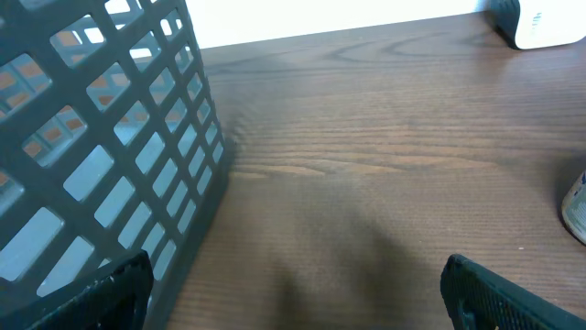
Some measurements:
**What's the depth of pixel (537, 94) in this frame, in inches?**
I'd say 13.1 in.

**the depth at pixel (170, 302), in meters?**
The camera is 0.223 m from pixel (170, 302).

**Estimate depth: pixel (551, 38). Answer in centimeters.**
That's 38.2 cm.

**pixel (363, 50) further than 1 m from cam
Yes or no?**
no

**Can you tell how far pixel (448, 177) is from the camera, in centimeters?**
Pixel (448, 177) sits about 27.4 cm away.

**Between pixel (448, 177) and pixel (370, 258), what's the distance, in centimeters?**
Around 11.1 cm, point to point.

